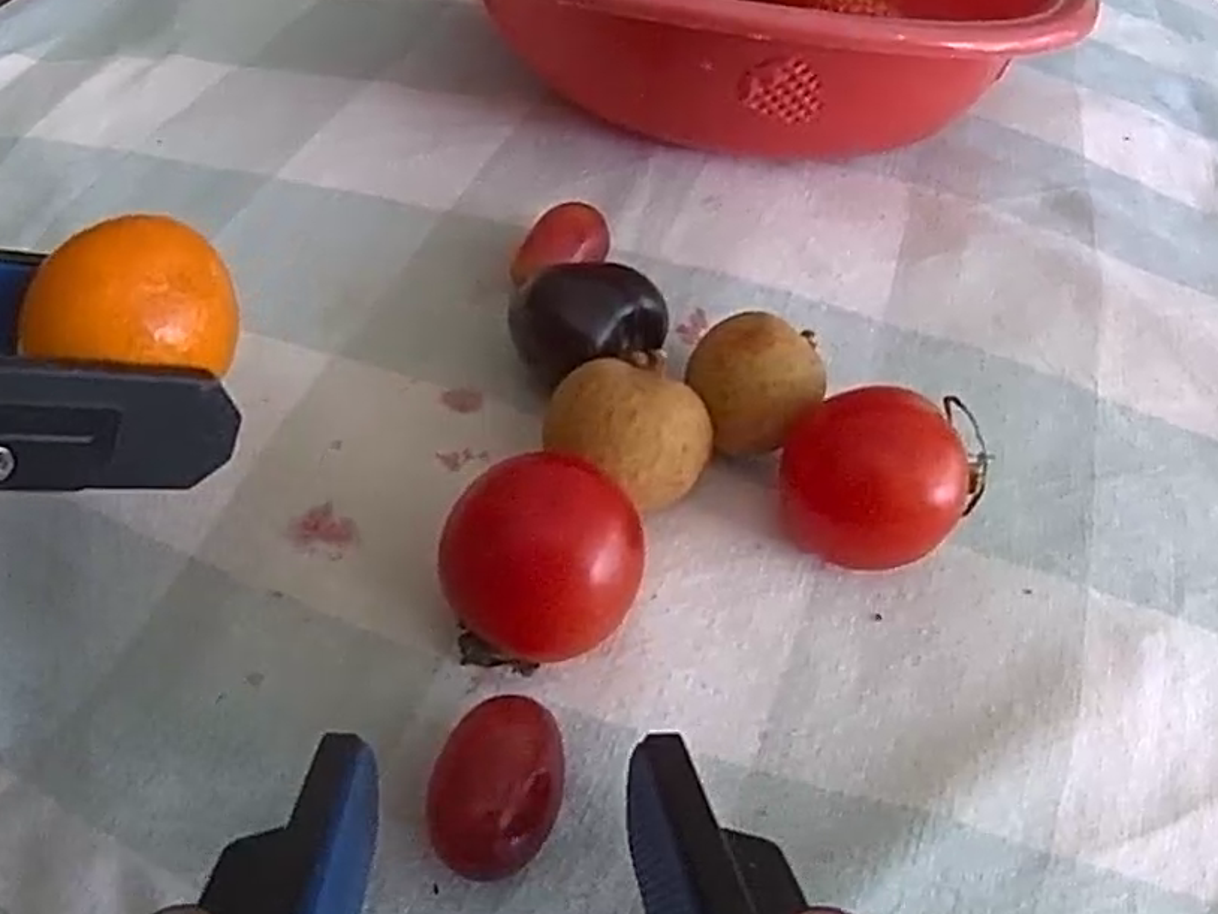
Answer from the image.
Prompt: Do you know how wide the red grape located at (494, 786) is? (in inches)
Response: roughly 0.7in

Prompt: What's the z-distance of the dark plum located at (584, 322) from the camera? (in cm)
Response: roughly 16.4cm

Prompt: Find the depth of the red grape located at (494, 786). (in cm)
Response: roughly 12.3cm

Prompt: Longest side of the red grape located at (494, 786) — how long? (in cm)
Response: roughly 2.8cm

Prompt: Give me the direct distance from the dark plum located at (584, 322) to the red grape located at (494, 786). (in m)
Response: roughly 0.085m

